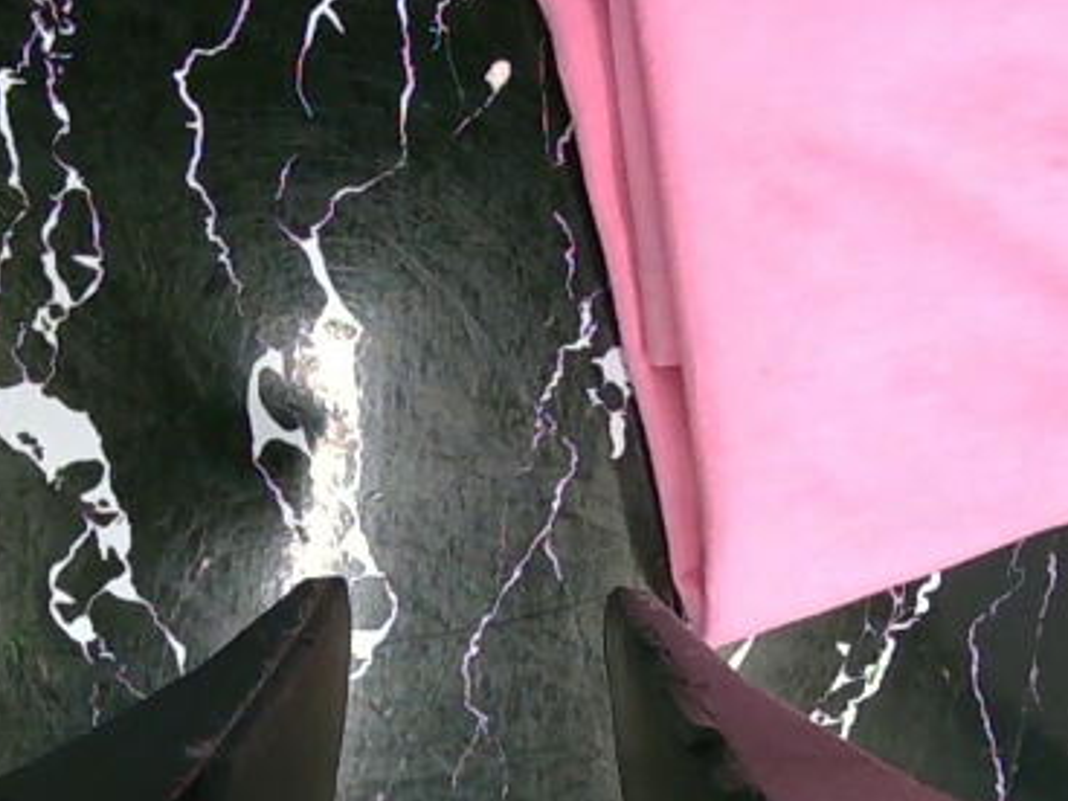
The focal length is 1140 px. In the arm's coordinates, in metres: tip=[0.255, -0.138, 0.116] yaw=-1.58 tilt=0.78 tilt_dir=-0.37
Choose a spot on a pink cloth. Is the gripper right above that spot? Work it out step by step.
Pink cloth: pixel (982, 71)
Spot straight below the gripper: (320, 485)
Offset right in the image: about 0.148 m
Offset up in the image: about 0.095 m
Image right, in the arm's axes = (cos(yaw), sin(yaw)) = (cos(-1.58), sin(-1.58)) = (-0.009, -1.000)
Image up, in the arm's axes = (-sin(yaw), cos(yaw)) = (1.000, -0.009)
Move = offset right * image right + offset up * image up = 0.148 * (-0.009, -1.000) + 0.095 * (1.000, -0.009) = (0.094, -0.149) m
Goal = tip + move = (0.255, -0.138) + (0.094, -0.149) = (0.349, -0.287) m
Length of the move = sqrt(0.094^2 + (-0.149)^2) = 0.176 m
Lined up (within 0.02 m)? 0.176 >= 0.02, so no
